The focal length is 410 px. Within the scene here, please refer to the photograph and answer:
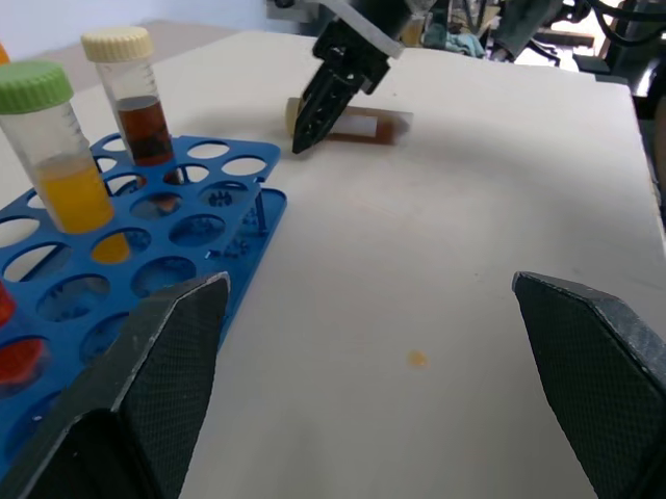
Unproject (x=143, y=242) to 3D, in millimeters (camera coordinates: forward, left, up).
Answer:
(209, 98, 4)

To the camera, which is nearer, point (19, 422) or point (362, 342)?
point (19, 422)

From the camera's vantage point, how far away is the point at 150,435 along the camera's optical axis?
6.1 centimetres

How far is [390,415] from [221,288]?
0.11 metres

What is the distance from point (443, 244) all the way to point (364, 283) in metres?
0.06

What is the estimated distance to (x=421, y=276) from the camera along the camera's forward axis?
0.24 meters

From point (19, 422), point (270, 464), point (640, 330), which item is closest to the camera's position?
point (640, 330)

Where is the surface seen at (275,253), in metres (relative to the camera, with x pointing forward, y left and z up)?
(0.257, 0.037, -0.001)

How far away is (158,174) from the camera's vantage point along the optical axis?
249 millimetres

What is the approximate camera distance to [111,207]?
21.5cm

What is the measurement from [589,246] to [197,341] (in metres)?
0.27

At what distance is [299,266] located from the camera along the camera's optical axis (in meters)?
0.25

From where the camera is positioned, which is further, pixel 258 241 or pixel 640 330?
pixel 258 241

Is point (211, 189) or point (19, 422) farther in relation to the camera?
point (211, 189)

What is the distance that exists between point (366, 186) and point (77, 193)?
19.3cm

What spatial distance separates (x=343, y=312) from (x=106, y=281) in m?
0.11

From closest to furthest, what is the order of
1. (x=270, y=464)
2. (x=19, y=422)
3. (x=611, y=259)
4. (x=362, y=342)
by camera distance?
1. (x=19, y=422)
2. (x=270, y=464)
3. (x=362, y=342)
4. (x=611, y=259)

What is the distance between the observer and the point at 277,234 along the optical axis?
0.27 m

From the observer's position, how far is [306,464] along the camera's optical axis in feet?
0.52

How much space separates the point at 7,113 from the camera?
0.527ft

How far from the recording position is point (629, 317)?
7.0 cm

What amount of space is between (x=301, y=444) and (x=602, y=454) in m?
0.12

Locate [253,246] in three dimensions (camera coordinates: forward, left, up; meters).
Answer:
(0.255, 0.050, 0.003)
